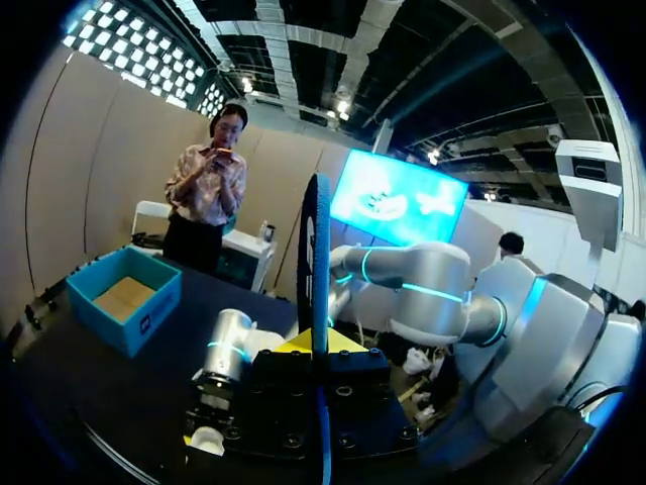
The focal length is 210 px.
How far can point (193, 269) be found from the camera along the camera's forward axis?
1069mm

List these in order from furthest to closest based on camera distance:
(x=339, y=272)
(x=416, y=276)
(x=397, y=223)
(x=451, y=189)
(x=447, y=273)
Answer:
(x=397, y=223) > (x=451, y=189) > (x=339, y=272) > (x=416, y=276) > (x=447, y=273)

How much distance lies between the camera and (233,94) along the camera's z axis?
631.2 centimetres

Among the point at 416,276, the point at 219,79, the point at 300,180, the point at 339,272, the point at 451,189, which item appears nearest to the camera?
the point at 416,276

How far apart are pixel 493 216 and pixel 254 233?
3.229 meters

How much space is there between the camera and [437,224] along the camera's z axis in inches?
54.03

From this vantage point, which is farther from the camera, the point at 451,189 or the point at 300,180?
the point at 300,180

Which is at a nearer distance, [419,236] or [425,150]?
[419,236]

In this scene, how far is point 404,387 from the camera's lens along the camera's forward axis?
65.94 inches

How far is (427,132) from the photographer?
5.532 m

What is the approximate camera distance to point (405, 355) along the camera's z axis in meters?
2.039

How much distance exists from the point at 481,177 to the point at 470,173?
17.95 inches

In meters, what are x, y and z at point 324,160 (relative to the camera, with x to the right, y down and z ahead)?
(0.031, -0.909, 2.107)

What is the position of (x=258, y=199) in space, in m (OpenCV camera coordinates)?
(-0.680, -0.516, 2.212)

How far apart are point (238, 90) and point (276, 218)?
7421 millimetres

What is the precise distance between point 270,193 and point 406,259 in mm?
2040

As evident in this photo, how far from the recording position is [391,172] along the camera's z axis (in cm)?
154.2

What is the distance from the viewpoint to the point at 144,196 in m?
1.696

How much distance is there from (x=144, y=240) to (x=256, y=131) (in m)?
1.693

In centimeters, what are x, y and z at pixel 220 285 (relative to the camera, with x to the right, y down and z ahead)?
(-49.8, 18.8, 96.0)

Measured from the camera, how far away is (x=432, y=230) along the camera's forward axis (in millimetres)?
1399

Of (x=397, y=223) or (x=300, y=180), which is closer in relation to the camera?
(x=397, y=223)

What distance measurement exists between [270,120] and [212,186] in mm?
7823
